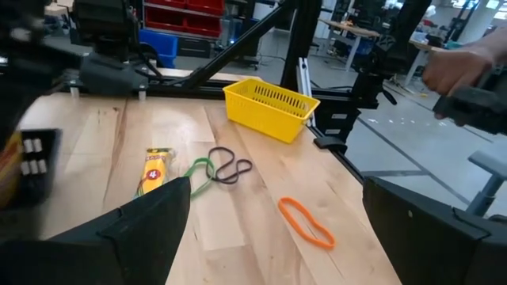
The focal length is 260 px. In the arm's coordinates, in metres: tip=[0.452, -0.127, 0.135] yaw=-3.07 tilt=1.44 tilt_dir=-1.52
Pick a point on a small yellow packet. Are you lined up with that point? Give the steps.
Small yellow packet: at (159, 155)
Spot straight below the gripper: below the picture
Gap right in the picture: about -0.108 m
Gap up in the picture: about 0.169 m
Picture right, in the arm's axes = (cos(yaw), sin(yaw)) = (cos(-3.07), sin(-3.07)) = (-0.997, -0.072)
Picture up, in the arm's axes = (-sin(yaw), cos(yaw)) = (0.072, -0.997)
Move = gap right * picture right + gap up * picture up = -0.108 * (-0.997, -0.072) + 0.169 * (0.072, -0.997) = (0.120, -0.161) m
Target = tip + move = (0.452, -0.127) + (0.120, -0.161) = (0.572, -0.288) m
Length of the move = sqrt(0.120^2 + (-0.161)^2) = 0.201 m
Lined up (within 0.02 m)? 0.201 >= 0.02, so no
